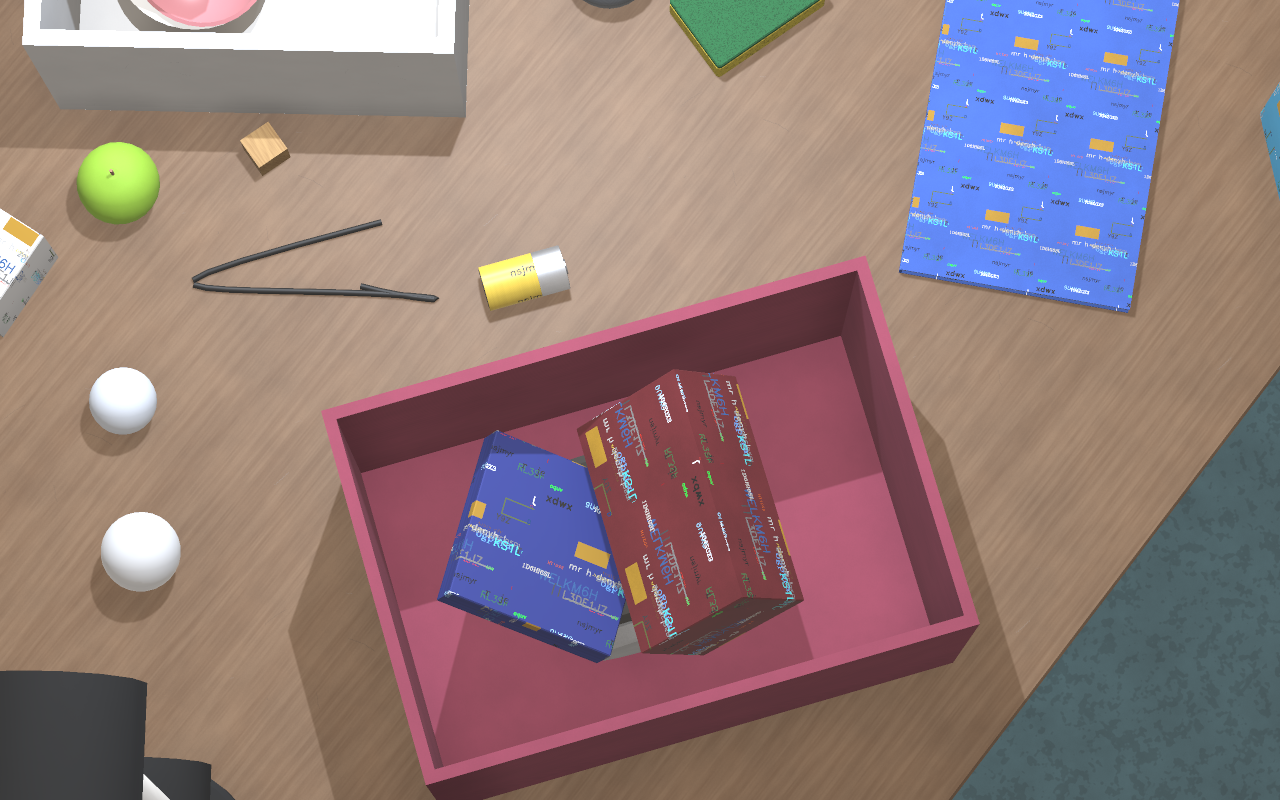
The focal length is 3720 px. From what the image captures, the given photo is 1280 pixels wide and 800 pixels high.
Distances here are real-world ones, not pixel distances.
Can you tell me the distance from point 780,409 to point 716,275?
4.35 inches

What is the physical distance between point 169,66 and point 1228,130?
777mm

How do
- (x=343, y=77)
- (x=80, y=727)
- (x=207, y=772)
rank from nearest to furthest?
(x=80, y=727) → (x=207, y=772) → (x=343, y=77)

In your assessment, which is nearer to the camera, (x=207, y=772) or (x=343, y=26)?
(x=207, y=772)

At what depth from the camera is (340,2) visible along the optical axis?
2761mm

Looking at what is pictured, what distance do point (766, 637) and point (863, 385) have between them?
19.4 centimetres

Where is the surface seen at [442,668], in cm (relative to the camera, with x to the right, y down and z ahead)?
(-14.2, 19.3, 266.9)

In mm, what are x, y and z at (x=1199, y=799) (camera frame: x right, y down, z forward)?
(539, 385, 3585)

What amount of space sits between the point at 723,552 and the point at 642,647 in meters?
0.095

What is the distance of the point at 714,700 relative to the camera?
244.7 cm

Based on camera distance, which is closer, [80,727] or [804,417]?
[80,727]

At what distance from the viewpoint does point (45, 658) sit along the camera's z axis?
2.674 m

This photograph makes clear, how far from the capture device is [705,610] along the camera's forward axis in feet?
8.130

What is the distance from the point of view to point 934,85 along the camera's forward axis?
8.989ft

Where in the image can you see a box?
(535, 551)

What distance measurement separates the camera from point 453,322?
2.719 m

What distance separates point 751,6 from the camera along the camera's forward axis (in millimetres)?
2732

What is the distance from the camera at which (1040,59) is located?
2.743 metres
